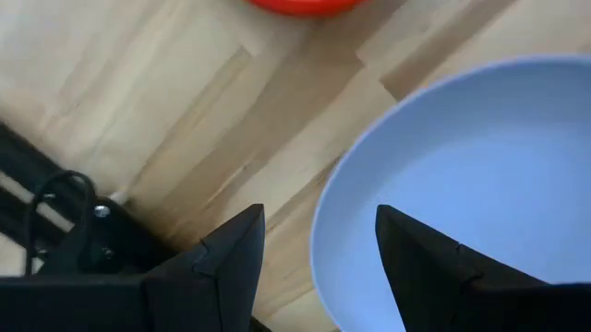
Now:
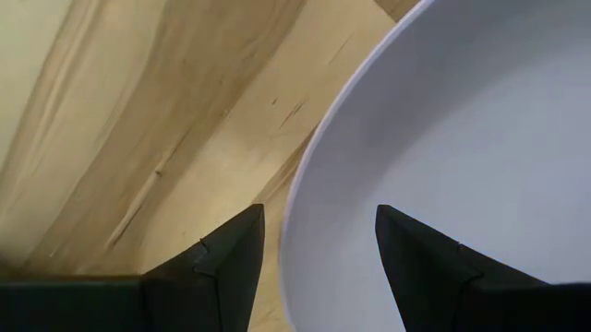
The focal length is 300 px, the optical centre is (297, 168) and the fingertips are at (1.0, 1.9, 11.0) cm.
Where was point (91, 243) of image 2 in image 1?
[192, 206]
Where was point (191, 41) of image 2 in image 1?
[279, 98]
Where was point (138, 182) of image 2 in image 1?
[230, 171]
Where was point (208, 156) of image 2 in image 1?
[274, 162]
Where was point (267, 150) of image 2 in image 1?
[310, 164]
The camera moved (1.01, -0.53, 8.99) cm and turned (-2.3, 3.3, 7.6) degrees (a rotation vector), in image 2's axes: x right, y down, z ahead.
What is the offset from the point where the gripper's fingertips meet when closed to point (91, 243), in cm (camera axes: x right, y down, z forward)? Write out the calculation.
Same point in image 1: (192, 206)
Lens distortion: small
Without the rotation = (192, 206) rotated by (2.3, -3.3, -7.6) degrees = (178, 209)
Shift in x = 178 − 91 = 87 px
Pixels from centre = 178 − 297 = -119 px
Depth = (focal length × move right − pixels from centre × move ahead) ÷ shift = (300 × 1.01 − (-119) × 8.99) ÷ 87 = (303 − (-1069.81)) ÷ 87 = 1372.81 ÷ 87 = 15.8 cm
Right of the camera = (x − centre x) × depth ÷ focal length = (91 − 297) × 15.8 ÷ 300 = -10.8 cm
Down from the camera = (y − centre y) × depth ÷ focal length = (243 − 168) × 15.8 ÷ 300 = 4.0 cm
Offset = (right, down, depth) − fingertips = (-10.8, 4.0, 15.8) − (1.0, 1.9, 11.0) = (-11.8, 2.1, 4.8) cm
Between the fingers? no
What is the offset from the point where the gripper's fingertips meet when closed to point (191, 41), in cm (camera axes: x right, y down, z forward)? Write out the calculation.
Same point in image 1: (279, 98)
Lens distortion: small
Without the rotation = (279, 98) rotated by (2.3, -3.3, -7.6) degrees = (251, 89)
Shift in x = 251 − 191 = 60 px
Pixels from centre = 251 − 297 = -46 px
Depth = (focal length × move right − pixels from centre × move ahead) ÷ shift = (300 × 1.01 − (-46) × 8.99) ÷ 60 = (303 − (-413.54)) ÷ 60 = 716.54 ÷ 60 = 11.9 cm
Right of the camera = (x − centre x) × depth ÷ focal length = (191 − 297) × 11.9 ÷ 300 = -4.2 cm
Down from the camera = (y − centre y) × depth ÷ focal length = (41 − 168) × 11.9 ÷ 300 = -5.0 cm
Offset = (right, down, depth) − fingertips = (-4.2, -5.0, 11.9) − (1.0, 1.9, 11.0) = (-5.2, -6.9, 0.9) cm
Between the fingers? no
